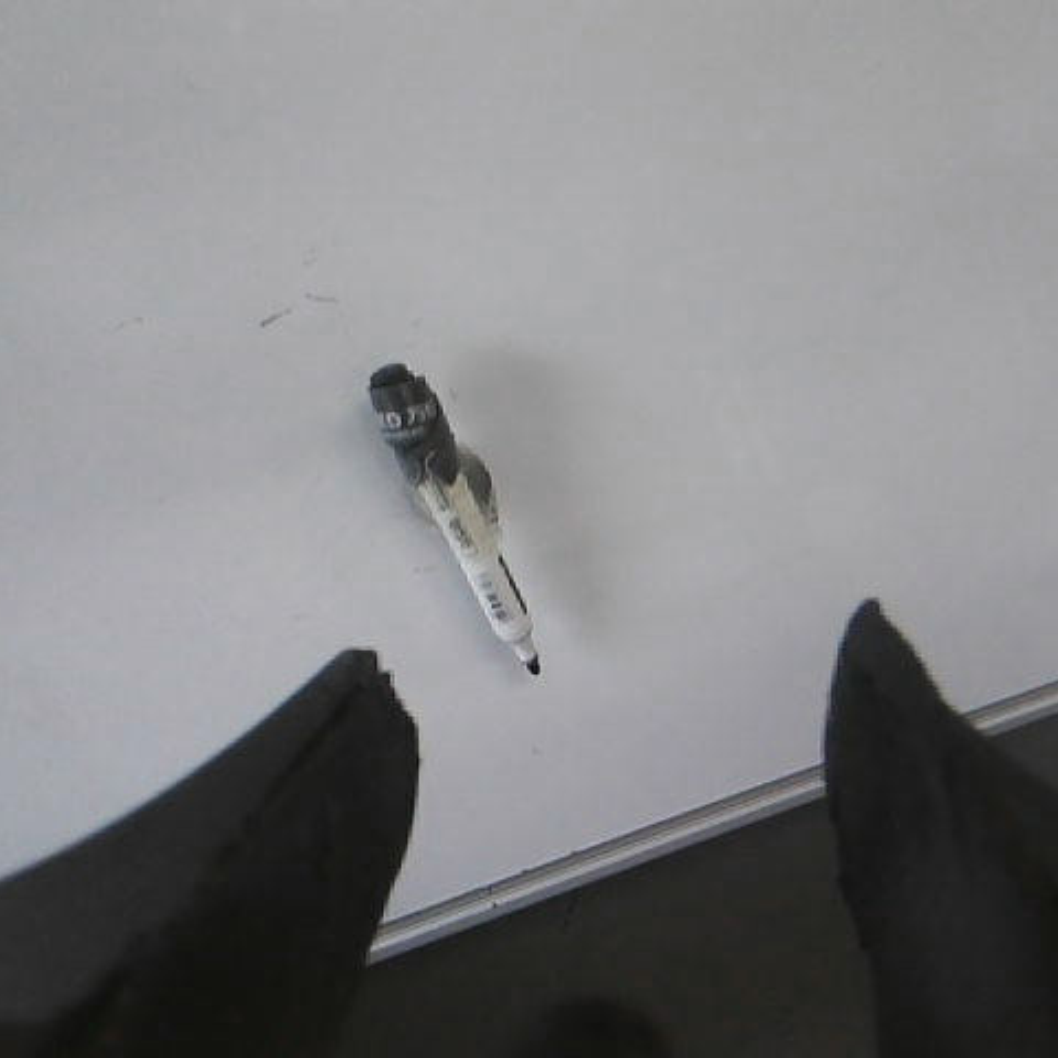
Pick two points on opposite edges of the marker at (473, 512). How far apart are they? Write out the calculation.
Actual span ≈ 2.2 cm
Opposite edges: (441, 531), (494, 500)
Span in pixels = √((494 − 441)² + (531 − 500)²) = 61 px
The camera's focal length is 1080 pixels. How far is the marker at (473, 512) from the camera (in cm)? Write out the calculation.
Depth = focal length × actual span ÷ span in pixels = 1080 × 2.2 ÷ 61 = 39.0 cm
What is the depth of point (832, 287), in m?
0.396
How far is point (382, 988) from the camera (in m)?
0.479
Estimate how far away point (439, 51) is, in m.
0.334
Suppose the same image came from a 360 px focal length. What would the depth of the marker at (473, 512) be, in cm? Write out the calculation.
Depth = focal length × actual span ÷ span in pixels = 360 × 2.2 ÷ 61 = 13.0 cm
